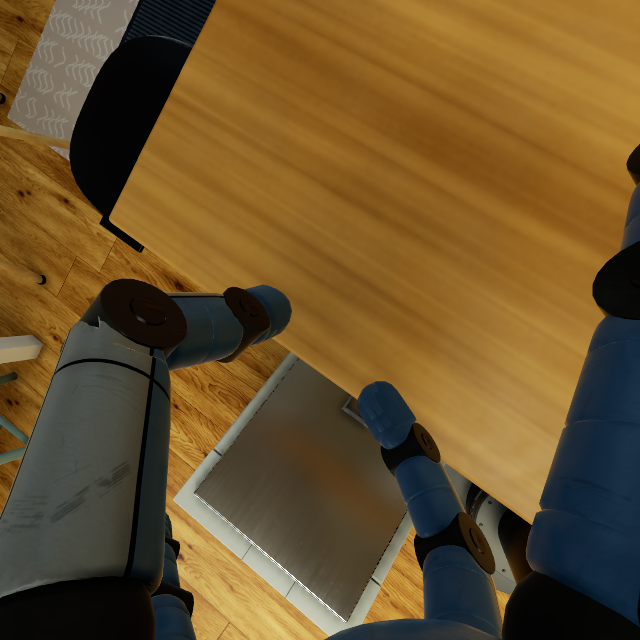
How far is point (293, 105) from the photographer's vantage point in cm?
20.7

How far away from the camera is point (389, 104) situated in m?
0.20

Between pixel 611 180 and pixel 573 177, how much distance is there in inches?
0.64

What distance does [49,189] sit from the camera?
1.38m

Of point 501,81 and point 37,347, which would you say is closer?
point 501,81

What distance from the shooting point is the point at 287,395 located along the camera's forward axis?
0.83m

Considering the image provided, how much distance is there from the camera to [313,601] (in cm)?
69.6

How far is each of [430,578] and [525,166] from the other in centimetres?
18.5

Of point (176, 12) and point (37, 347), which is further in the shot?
point (37, 347)

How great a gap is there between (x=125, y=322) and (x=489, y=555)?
0.405 ft

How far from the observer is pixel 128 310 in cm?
6.7

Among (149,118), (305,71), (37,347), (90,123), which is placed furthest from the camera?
(37,347)

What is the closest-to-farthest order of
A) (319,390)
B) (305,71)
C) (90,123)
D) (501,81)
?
(501,81), (305,71), (90,123), (319,390)

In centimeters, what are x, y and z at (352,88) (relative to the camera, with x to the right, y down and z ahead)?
(1.8, -12.9, 19.9)

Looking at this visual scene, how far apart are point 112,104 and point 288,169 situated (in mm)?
441

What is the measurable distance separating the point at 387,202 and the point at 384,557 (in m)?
0.77

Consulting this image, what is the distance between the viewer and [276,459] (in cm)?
77.4

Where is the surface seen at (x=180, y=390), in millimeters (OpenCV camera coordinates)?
(-500, 253, 1281)

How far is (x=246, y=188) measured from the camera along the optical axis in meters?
0.22

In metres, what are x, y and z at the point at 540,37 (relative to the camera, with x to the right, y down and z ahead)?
(0.109, -0.139, 0.176)

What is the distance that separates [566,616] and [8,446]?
2.03 metres

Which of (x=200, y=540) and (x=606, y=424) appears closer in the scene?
(x=606, y=424)

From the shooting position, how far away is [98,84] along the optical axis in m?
0.50
